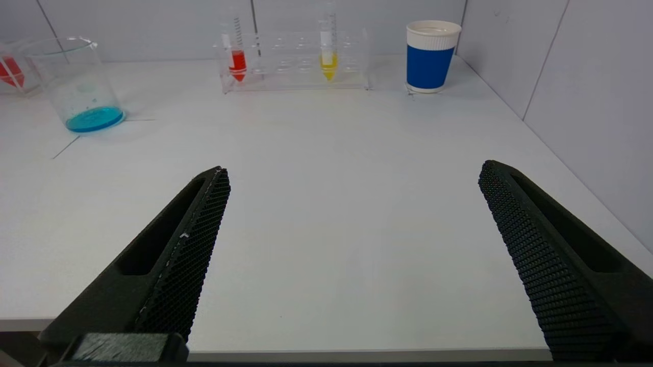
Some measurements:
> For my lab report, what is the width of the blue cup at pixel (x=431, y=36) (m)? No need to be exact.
approximately 0.06 metres
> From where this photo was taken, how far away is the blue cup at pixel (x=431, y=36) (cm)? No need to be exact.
approximately 45 centimetres
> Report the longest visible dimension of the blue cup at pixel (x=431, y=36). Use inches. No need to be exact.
approximately 4 inches
